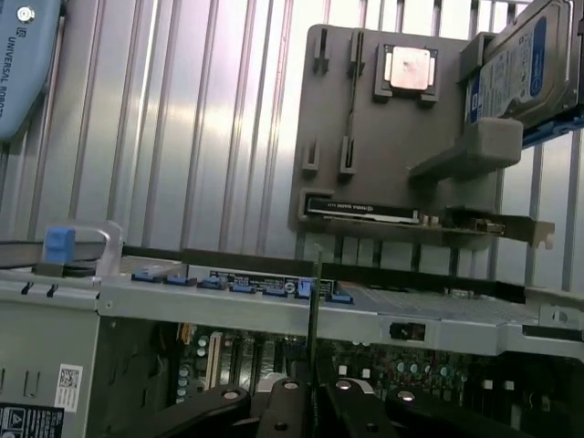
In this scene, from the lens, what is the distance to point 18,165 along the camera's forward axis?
367 millimetres

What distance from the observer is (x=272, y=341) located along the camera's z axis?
0.345m

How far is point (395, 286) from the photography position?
0.349 m

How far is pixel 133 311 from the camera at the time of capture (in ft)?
0.650

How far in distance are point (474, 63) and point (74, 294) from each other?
14.97 inches

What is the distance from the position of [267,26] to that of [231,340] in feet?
1.062

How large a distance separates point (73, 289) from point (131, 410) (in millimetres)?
119

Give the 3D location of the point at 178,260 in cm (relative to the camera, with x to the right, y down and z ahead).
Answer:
(-11.3, 3.7, 36.1)

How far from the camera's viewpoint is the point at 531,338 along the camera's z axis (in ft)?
0.702

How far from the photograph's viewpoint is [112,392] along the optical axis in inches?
9.00

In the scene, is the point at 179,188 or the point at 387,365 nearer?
the point at 387,365

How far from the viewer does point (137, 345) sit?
26.0cm

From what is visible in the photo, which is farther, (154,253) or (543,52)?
(154,253)

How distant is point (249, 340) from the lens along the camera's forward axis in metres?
0.346

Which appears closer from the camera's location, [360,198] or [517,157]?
[517,157]

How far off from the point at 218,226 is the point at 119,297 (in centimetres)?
17.4

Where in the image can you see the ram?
(315, 291)

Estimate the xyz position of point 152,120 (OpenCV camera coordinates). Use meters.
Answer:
(-0.144, -0.107, 0.372)
